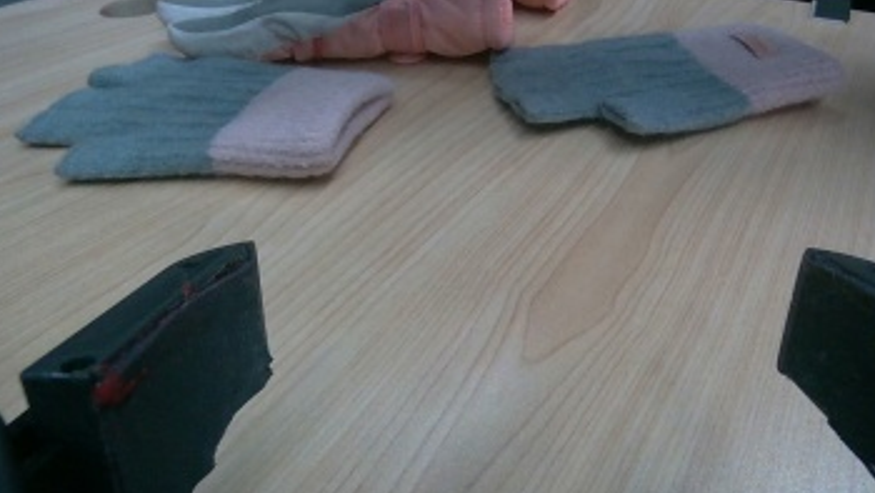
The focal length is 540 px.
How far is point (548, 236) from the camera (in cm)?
19.4
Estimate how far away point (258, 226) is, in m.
0.200
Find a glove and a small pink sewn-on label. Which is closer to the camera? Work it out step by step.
Glove: at (173, 116), depth: about 24.0 cm
Small pink sewn-on label: at (758, 46), depth: about 27.9 cm
Compare the depths: 24.0 < 27.9
Closer to the camera: glove
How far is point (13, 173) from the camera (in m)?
0.228
